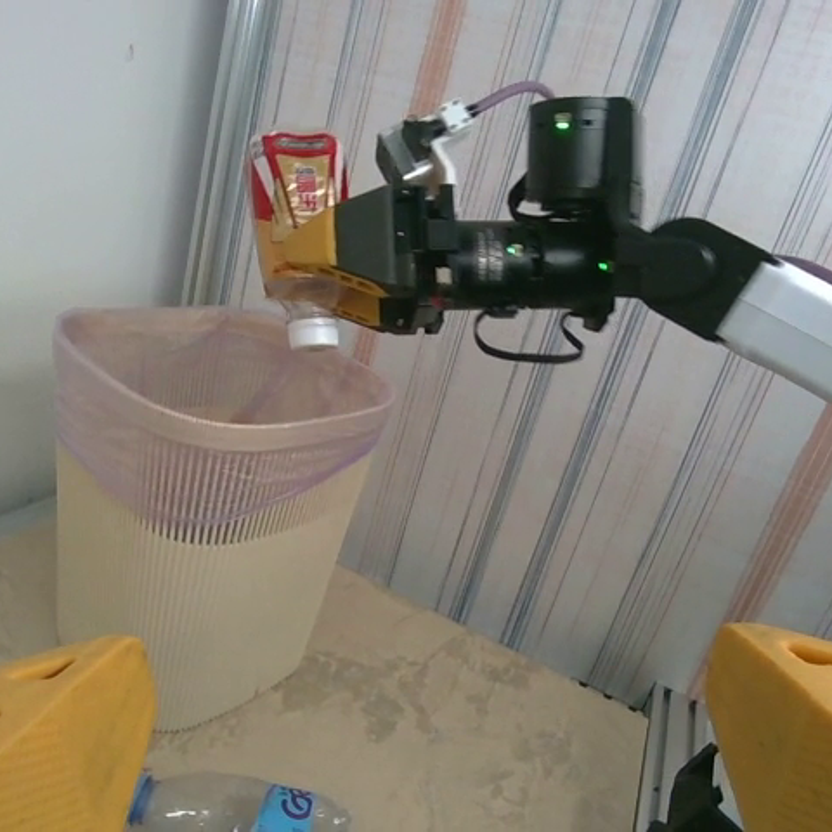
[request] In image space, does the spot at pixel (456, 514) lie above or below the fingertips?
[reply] above
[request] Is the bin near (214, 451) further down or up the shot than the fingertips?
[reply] up
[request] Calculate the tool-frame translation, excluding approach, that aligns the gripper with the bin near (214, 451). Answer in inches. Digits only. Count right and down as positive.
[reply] -5.5, 6.0
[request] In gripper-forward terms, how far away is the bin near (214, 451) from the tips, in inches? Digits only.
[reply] 12.9
